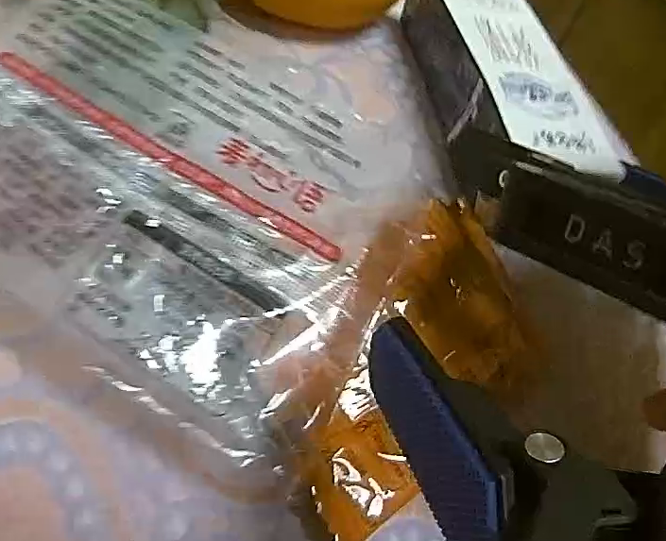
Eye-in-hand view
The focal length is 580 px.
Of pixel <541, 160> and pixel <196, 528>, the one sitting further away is pixel <541, 160>.
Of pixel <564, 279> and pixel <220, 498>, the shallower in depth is pixel <220, 498>.
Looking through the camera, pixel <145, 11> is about 5.9 inches away.
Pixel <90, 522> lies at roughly 4.6 inches from the camera.
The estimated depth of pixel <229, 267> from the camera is 5.1 inches.
